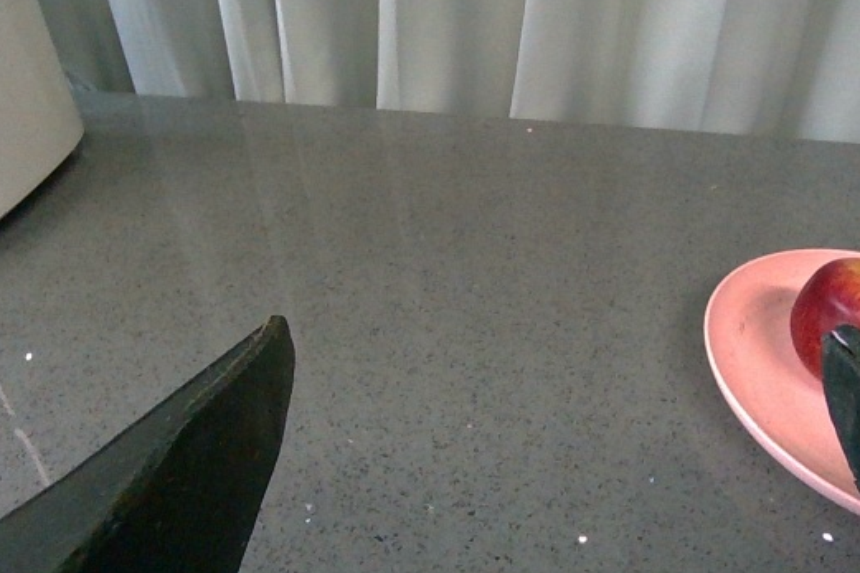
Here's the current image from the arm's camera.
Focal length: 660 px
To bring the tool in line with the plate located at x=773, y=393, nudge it right.
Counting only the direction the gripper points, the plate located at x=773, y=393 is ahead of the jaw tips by 21.2 centimeters.
